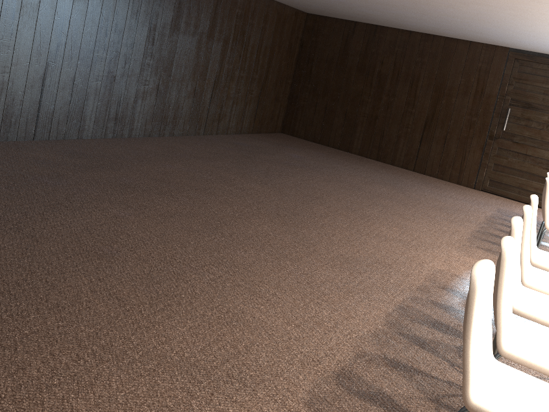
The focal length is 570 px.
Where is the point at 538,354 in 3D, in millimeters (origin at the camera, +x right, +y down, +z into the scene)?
(1187, 657, 2698)

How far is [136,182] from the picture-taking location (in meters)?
5.66

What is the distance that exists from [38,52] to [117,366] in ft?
14.7

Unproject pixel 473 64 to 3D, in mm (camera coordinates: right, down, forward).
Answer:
(3407, -2409, 9482)

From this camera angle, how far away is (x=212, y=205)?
18.1ft

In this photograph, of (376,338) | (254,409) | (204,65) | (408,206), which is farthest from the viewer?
(204,65)

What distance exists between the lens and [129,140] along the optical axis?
7.58m

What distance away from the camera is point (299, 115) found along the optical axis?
36.8ft

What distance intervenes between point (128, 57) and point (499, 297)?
232 inches

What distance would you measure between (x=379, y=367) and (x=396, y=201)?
442cm

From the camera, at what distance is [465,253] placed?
581cm

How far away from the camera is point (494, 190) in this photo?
966cm

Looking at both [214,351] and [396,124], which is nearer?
[214,351]

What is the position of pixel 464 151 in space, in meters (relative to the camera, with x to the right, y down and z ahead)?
(3.28, -0.93, 9.77)

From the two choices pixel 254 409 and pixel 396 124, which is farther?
pixel 396 124

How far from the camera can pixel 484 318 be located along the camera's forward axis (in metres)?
2.45

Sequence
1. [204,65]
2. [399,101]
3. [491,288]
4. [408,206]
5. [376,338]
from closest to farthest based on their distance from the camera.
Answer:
[491,288] → [376,338] → [408,206] → [204,65] → [399,101]

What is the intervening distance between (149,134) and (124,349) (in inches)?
219

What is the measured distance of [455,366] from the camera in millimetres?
3459

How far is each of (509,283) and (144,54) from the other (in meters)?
5.86

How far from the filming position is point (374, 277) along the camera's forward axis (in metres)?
4.58

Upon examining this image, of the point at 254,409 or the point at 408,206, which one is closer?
the point at 254,409

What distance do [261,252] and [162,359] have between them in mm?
1788
